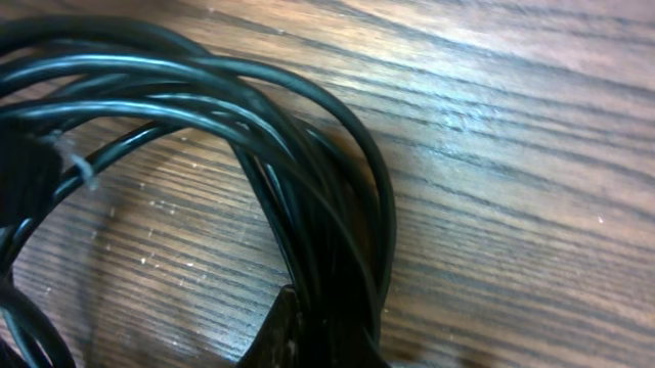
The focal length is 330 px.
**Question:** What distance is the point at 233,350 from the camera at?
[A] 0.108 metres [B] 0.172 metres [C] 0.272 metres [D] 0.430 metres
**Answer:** A

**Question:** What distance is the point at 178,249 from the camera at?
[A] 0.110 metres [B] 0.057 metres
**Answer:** A

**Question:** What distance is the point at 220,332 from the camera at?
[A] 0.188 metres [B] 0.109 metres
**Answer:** B

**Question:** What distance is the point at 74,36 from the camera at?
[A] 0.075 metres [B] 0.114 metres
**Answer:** A

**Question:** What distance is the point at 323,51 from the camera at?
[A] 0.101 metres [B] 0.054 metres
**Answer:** A

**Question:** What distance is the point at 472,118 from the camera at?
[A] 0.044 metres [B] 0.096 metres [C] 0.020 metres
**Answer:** B

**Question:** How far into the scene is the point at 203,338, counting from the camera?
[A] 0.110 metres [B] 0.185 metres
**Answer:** A

